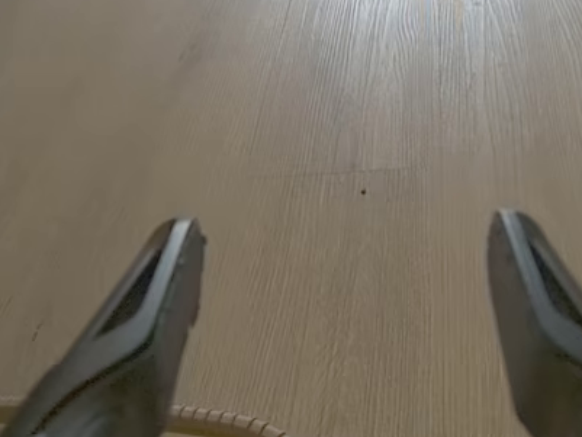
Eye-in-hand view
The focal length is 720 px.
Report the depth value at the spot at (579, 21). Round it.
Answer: 69cm
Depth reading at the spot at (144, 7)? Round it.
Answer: 90cm
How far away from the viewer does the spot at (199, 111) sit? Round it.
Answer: 74cm
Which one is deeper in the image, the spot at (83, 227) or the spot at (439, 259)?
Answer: The spot at (83, 227)
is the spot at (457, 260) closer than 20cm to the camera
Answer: No
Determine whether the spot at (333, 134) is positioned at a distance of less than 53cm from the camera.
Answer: No
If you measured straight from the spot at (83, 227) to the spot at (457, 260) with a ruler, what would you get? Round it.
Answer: 33cm
